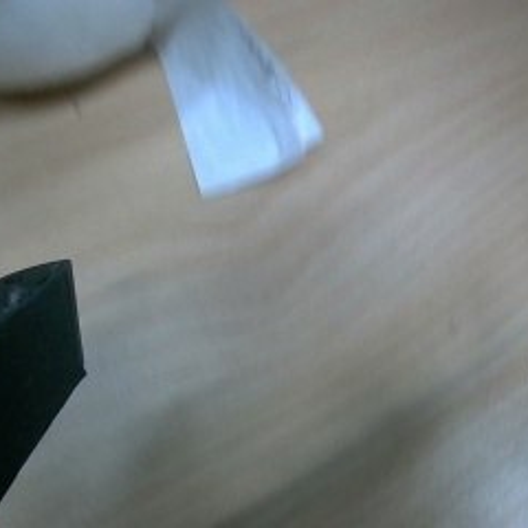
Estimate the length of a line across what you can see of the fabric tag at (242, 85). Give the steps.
Real size ~ 4.0 cm
Edges: (177, 107), (286, 71)
Size in pixels = sqrt((286 - 177)**2 + (107 - 71)**2) = 115 px
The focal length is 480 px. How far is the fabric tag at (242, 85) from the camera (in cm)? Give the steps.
Depth = focal length * real size / size in pixels = 480 * 4.0 / 115 = 16.7 cm
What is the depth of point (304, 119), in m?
0.152
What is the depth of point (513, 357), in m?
0.128
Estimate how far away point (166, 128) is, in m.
0.165
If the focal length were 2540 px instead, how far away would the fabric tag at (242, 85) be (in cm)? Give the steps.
Depth = focal length * real size / size in pixels = 2540 * 4.0 / 115 = 88.3 cm
